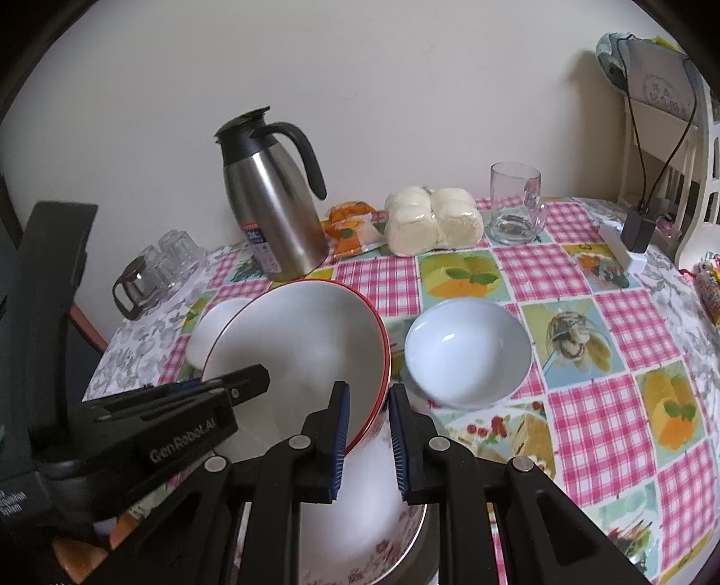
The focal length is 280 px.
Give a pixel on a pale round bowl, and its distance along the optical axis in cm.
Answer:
[468, 351], 26.3 cm

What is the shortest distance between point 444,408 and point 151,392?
0.243 meters

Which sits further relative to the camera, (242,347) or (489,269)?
(489,269)

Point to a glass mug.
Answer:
(518, 203)

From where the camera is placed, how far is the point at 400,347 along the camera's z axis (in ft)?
1.014

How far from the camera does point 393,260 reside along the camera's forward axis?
41.8 cm

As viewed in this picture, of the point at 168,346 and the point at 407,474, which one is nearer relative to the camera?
the point at 407,474

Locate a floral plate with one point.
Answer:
[374, 518]

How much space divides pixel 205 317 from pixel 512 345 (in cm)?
36.7

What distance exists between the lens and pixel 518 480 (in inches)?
2.21

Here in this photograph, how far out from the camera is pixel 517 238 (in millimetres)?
376

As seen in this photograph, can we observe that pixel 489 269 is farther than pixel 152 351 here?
No

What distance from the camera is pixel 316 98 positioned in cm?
39.8

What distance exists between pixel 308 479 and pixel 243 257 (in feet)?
1.866

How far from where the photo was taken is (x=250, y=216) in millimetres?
365

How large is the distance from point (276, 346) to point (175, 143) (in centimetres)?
63.5

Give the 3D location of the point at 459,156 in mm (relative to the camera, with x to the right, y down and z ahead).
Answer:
(191, -324, 467)

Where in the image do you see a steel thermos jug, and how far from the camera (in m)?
(274, 212), 0.367 m

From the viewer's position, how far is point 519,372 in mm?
206

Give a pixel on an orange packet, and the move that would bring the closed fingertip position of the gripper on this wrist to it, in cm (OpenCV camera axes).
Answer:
(355, 230), offset (-1.7, -17.5, 29.6)

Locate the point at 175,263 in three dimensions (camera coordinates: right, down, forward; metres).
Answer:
(-0.425, -0.121, 0.506)

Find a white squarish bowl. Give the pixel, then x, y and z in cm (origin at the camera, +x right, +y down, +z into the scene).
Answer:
(215, 324), at (-20.3, 1.0, 33.7)

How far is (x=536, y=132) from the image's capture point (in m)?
0.396
